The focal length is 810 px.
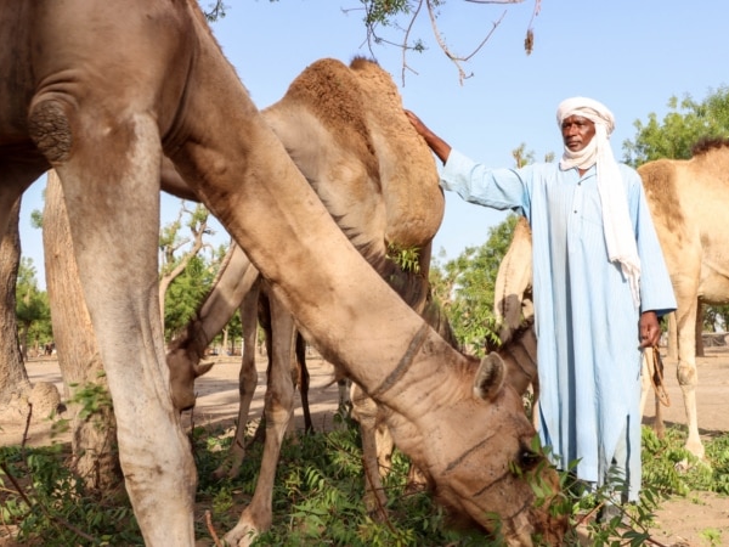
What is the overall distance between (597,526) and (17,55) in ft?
9.42

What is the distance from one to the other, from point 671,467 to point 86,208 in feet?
16.2

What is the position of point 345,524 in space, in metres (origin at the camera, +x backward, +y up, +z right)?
(-4.33, -1.33, -0.10)

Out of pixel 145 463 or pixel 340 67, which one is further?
pixel 340 67

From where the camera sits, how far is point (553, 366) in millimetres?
4475

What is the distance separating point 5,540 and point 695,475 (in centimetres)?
490

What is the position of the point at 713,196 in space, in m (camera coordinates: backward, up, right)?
(-8.51, 0.82, 3.73)

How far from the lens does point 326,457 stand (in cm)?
658

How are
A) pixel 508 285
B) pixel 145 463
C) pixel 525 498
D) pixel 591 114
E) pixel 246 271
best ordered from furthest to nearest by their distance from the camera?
pixel 508 285 > pixel 246 271 > pixel 591 114 > pixel 525 498 > pixel 145 463

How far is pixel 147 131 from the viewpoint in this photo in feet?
8.15

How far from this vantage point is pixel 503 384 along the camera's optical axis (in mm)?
2942

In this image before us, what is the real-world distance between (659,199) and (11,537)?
6.43m

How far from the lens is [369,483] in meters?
4.52

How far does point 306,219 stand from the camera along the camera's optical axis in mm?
2846

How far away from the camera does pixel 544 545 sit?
9.37ft

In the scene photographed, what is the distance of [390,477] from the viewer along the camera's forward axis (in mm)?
5303

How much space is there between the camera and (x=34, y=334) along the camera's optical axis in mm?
59245

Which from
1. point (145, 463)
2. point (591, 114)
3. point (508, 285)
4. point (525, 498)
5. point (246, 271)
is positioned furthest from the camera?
point (508, 285)

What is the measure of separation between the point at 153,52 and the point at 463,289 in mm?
5357

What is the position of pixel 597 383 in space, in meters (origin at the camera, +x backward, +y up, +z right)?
(-4.30, -0.59, 1.24)

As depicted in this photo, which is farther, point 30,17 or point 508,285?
point 508,285

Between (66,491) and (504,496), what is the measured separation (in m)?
3.09
